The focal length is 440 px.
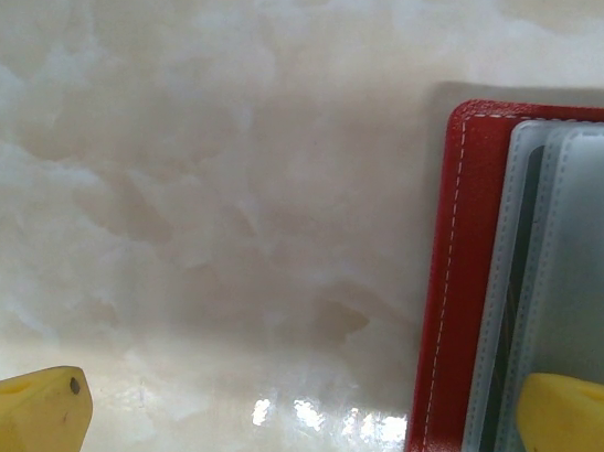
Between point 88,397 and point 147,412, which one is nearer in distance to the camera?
point 88,397

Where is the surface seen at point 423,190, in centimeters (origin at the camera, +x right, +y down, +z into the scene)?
(2.8, -0.8, 10.1)

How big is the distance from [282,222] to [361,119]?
31 mm

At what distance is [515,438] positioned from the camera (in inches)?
3.85

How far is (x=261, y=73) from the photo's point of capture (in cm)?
10.6

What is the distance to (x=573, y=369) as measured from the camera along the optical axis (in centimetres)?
9.1

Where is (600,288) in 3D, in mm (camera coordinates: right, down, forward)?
(59, 12, 85)

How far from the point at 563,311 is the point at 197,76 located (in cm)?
9.9

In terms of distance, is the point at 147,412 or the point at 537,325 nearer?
the point at 537,325

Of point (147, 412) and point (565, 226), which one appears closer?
point (565, 226)

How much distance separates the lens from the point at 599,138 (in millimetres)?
81

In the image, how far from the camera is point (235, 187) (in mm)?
110

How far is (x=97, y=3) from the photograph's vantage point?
0.369ft

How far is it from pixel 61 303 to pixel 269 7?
99 mm

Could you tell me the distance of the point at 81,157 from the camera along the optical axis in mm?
118

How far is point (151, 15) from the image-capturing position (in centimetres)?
11.0

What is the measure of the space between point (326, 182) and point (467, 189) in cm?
3.2

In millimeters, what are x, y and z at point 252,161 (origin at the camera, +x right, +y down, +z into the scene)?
(-12, -16, 109)

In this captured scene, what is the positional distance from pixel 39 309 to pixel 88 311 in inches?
0.66

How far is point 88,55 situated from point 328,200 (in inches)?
2.92

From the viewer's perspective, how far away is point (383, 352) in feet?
0.351
